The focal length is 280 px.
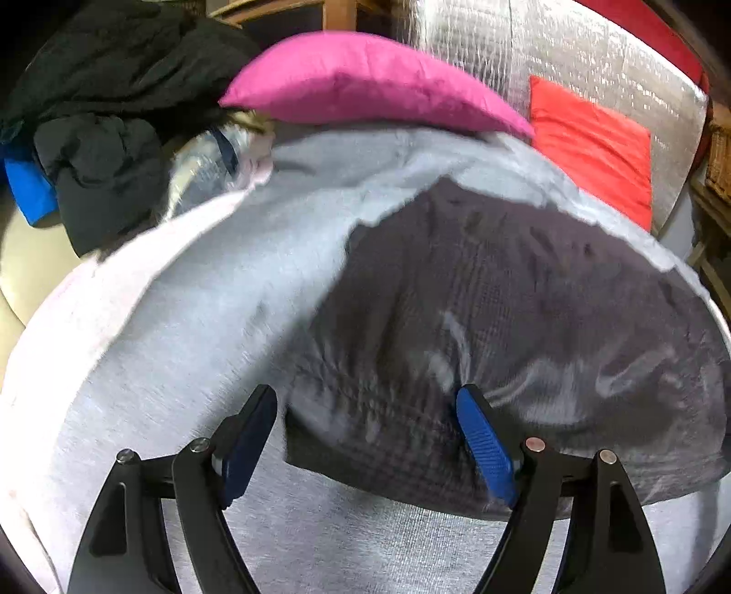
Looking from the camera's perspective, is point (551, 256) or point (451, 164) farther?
point (451, 164)

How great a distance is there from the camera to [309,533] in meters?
0.095

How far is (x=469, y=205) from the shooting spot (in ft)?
0.721

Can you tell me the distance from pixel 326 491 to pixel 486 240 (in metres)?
0.180

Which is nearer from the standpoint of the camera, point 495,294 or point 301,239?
point 495,294

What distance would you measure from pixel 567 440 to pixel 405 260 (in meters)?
0.129

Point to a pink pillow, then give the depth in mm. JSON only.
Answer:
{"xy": [365, 82], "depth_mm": 227}

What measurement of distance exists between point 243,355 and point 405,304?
0.096 metres

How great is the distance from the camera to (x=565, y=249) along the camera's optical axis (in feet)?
0.605

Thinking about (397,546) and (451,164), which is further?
(451,164)

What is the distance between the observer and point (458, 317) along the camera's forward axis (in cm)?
13.1

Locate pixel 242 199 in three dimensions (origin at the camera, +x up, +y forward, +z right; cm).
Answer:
(14.9, 32.3, -16.3)

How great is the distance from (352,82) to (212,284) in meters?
0.248

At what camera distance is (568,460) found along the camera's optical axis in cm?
5.9

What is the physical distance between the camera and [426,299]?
0.457 ft

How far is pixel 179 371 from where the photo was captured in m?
0.149

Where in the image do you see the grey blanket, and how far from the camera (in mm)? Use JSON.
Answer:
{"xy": [182, 320], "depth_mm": 180}

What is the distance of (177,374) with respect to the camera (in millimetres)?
147

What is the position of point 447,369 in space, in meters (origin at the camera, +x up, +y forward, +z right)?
(-0.024, 0.115, 0.034)
